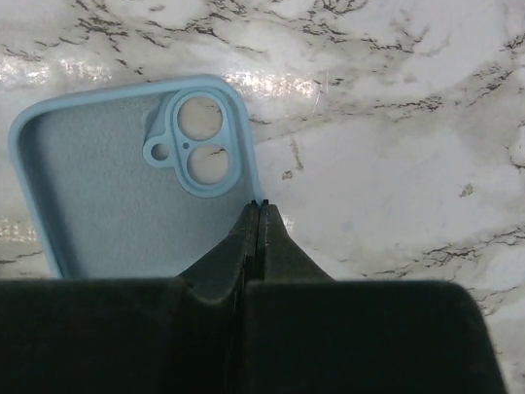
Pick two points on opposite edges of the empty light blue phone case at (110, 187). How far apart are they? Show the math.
Physical size ≈ 8.2 cm
Edges: (27, 203), (255, 160)
Apparent size = sqrt((255 - 27)^2 + (203 - 160)^2) = 232 px
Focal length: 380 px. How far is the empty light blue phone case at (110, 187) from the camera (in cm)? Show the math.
Distance = focal length * physical size / apparent size = 380 * 8.2 / 232 = 13.4 cm
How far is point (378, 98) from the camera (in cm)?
15.7
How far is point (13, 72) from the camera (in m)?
0.12
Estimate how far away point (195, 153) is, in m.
0.14
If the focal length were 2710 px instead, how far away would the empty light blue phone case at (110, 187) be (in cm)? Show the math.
Distance = focal length * physical size / apparent size = 2710 * 8.2 / 232 = 95.8 cm
